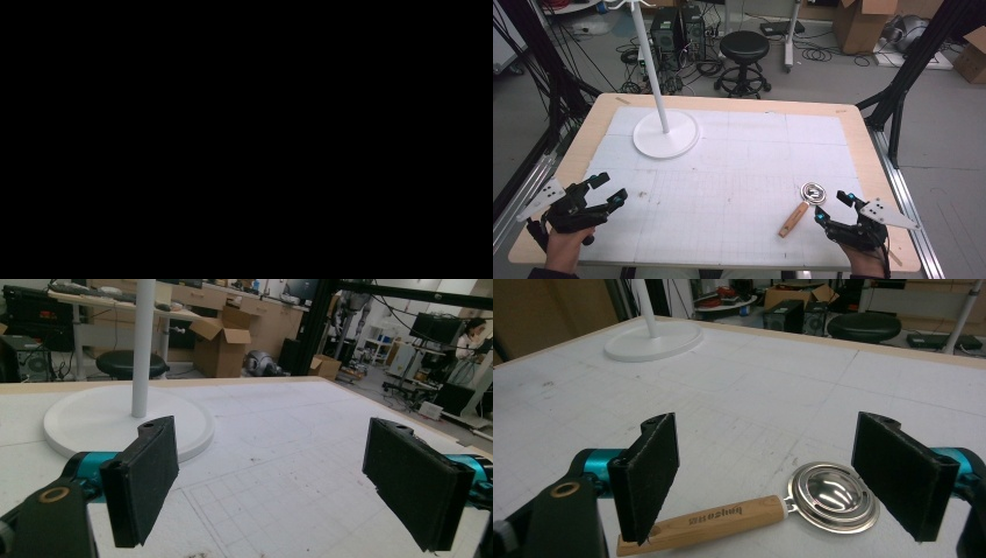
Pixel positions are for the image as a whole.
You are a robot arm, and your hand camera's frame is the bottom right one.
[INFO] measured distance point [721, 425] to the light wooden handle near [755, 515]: 14 centimeters
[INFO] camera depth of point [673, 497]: 22 centimeters
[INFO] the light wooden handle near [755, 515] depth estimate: 19 centimeters
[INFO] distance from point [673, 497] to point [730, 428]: 10 centimeters
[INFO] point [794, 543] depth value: 18 centimeters
